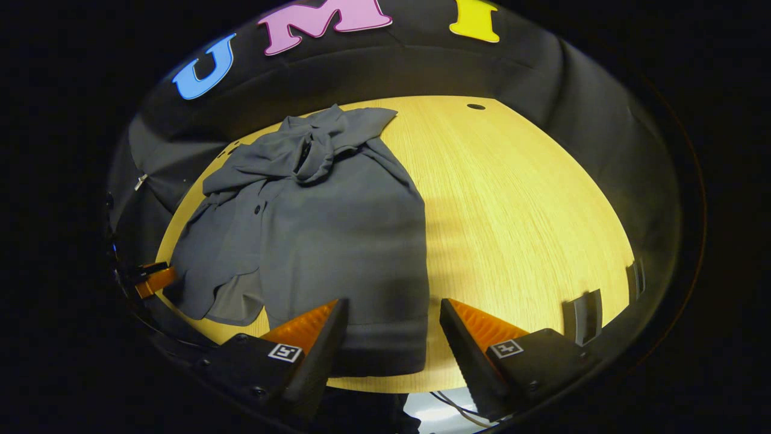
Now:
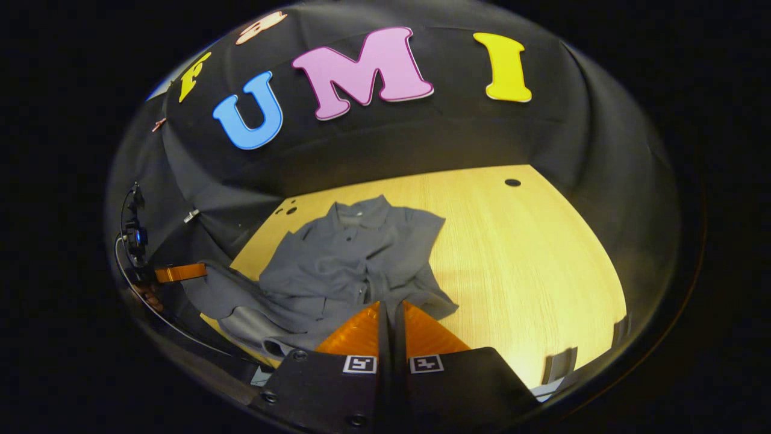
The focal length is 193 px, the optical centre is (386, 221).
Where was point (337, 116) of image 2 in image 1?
[286, 50]
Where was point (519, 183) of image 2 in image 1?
[484, 108]
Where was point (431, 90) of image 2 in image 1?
[390, 22]
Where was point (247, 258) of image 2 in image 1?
[190, 209]
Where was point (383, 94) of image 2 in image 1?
[338, 26]
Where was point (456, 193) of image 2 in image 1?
[411, 113]
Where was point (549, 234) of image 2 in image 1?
[522, 148]
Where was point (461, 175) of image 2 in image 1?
[418, 102]
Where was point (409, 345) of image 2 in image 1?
on the gripper
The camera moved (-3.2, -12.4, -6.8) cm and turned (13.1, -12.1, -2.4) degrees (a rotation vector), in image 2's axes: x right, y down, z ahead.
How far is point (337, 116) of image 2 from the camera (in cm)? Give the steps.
Same point in image 1: (286, 50)
Lens distortion: too large to triangulate
Depth ≈ 48.0 cm
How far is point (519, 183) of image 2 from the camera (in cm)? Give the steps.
Same point in image 1: (484, 108)
Lens distortion: too large to triangulate
Depth ≈ 50.4 cm
